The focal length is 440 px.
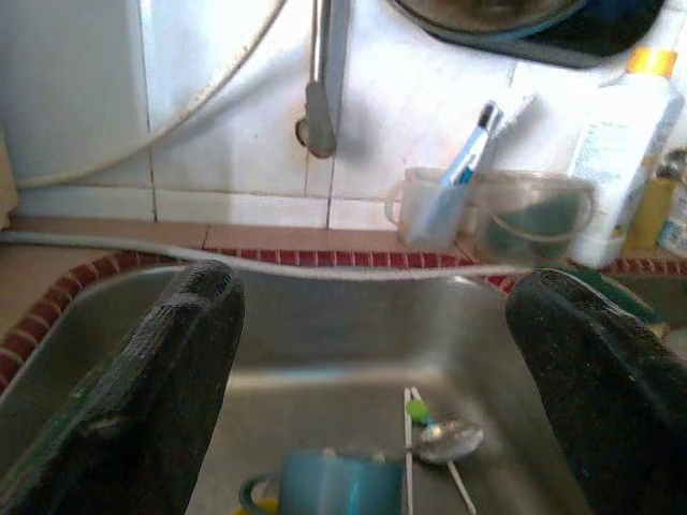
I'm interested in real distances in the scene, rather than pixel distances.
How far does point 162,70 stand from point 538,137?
409 millimetres

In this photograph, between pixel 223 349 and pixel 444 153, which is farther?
pixel 444 153

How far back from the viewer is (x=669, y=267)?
0.528 m

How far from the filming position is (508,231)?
420 mm

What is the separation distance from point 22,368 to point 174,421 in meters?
0.261

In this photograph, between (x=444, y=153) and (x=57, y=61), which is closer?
(x=57, y=61)

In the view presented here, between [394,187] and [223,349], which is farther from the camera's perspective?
[394,187]

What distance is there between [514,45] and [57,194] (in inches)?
18.78

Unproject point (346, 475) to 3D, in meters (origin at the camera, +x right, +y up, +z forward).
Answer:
(0.000, -0.134, 0.260)

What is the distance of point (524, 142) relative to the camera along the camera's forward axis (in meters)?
0.499

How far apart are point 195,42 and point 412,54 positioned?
0.684 feet

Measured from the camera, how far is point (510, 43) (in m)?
0.423

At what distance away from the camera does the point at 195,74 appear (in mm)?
403

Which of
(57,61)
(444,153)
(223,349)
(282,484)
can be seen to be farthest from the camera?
(444,153)

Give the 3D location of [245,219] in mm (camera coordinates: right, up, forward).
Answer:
(-110, 39, 472)

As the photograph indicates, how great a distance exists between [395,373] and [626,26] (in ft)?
1.394

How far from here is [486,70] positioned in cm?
45.5

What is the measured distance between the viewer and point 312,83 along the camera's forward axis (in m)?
0.364

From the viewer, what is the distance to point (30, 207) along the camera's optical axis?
42.1 centimetres

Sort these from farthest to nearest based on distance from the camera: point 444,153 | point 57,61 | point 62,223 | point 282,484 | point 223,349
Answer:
point 444,153 → point 62,223 → point 57,61 → point 282,484 → point 223,349

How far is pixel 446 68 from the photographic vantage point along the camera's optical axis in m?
0.446

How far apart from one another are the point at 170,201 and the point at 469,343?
0.347 metres

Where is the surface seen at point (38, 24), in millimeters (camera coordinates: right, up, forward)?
(-260, 195, 365)
